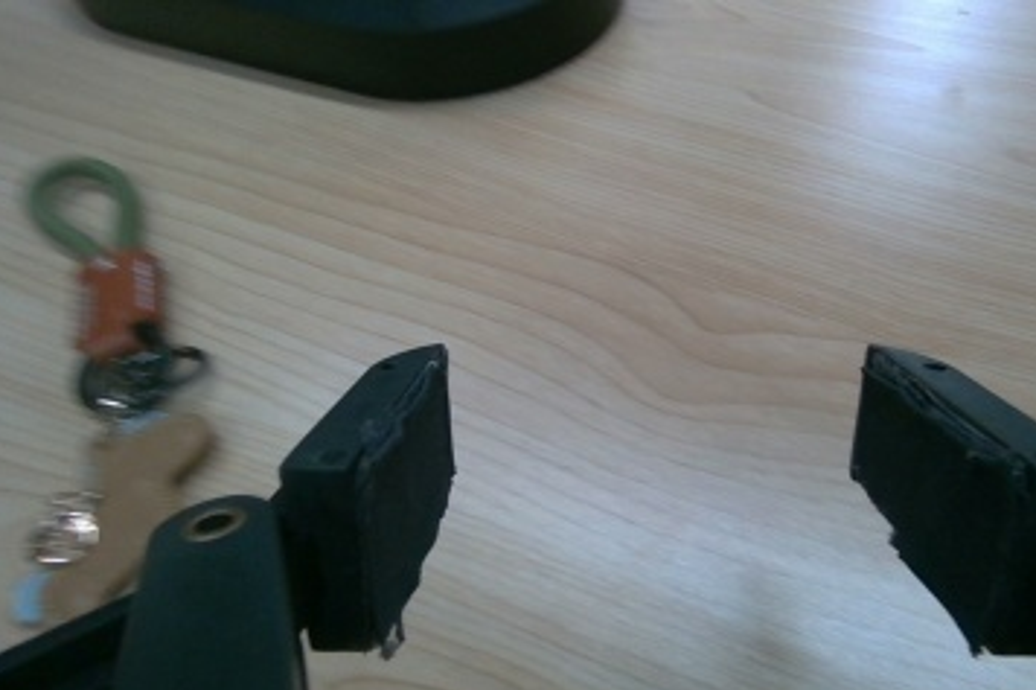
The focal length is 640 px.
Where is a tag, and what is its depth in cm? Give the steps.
Location: (120, 278)
Edge pixels: (82, 305), (161, 305)
Size in pixels = 161 - 82 = 79 px
Physical size ≈ 2.3 cm
Distance from the camera = focal length · physical size / size in pixels = 640 · 2.3 / 79 = 18.6 cm
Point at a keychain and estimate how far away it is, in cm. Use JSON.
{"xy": [88, 542], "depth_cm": 15.3}
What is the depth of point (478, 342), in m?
0.184
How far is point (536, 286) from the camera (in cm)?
19.4
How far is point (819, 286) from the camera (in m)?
0.187
